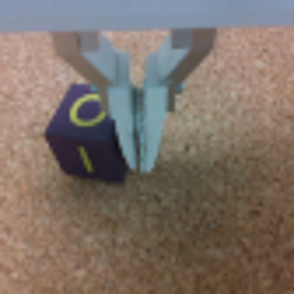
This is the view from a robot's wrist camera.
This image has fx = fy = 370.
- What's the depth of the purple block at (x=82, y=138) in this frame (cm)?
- 15.8 cm
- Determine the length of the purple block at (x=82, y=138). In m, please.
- 0.044 m
